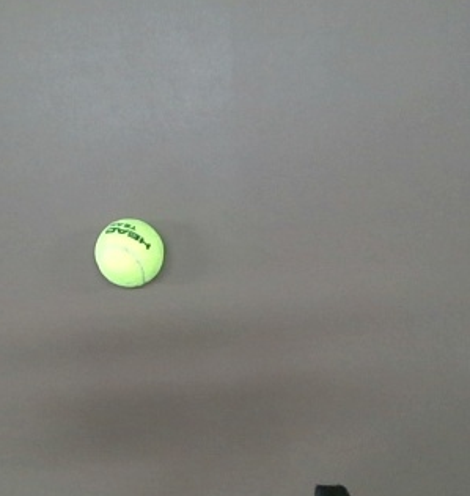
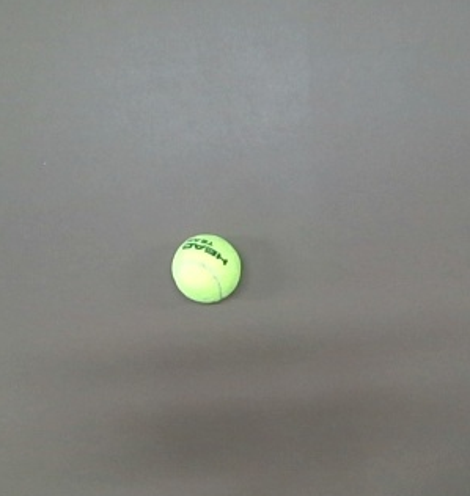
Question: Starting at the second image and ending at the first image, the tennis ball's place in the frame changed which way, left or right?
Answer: Left

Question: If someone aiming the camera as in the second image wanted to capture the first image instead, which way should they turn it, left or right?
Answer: Right

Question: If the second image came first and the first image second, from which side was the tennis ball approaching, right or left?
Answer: Right

